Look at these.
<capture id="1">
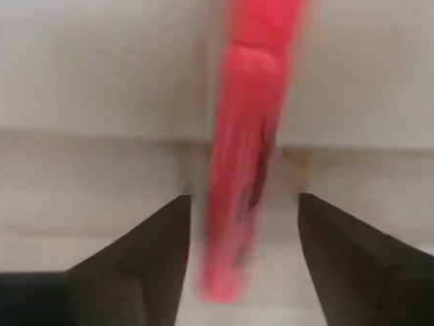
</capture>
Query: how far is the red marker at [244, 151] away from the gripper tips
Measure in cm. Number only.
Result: 2.4
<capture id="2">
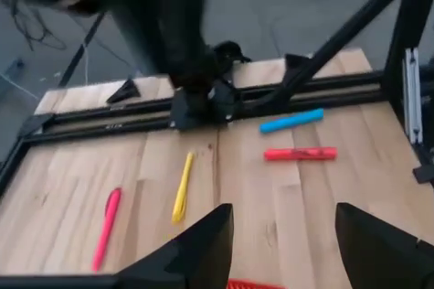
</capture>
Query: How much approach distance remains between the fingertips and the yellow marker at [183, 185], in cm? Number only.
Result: 35.0
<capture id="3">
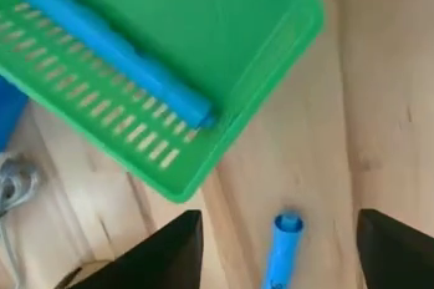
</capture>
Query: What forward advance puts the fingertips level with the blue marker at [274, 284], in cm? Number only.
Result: 11.7
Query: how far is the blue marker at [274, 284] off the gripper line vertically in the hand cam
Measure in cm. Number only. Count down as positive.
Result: 10.6
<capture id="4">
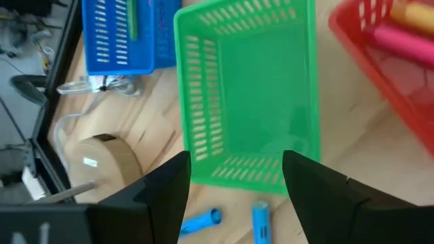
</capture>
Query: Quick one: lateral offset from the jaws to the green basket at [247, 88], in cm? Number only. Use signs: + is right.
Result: 1.8
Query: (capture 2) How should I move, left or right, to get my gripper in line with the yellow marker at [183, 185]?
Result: left
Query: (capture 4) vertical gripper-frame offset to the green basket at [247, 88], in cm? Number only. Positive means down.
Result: -1.3
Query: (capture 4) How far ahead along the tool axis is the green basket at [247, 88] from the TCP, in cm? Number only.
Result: 12.4
